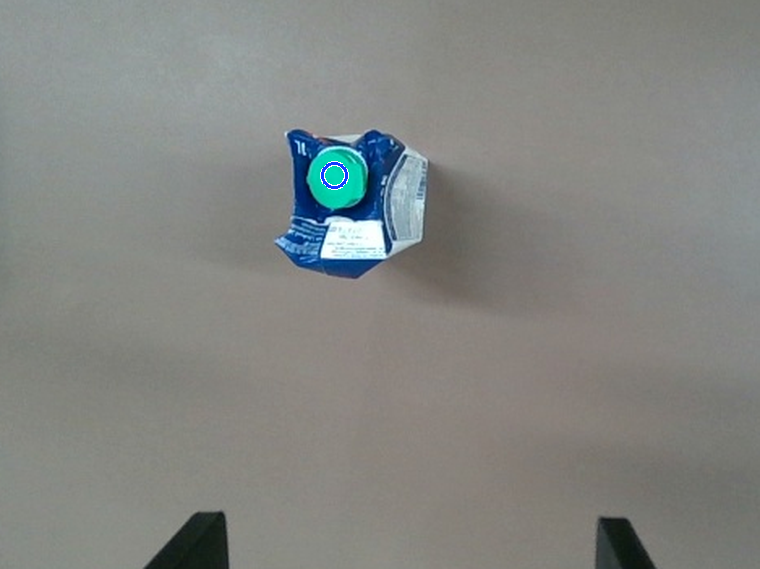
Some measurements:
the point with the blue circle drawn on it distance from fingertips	8.8 inches
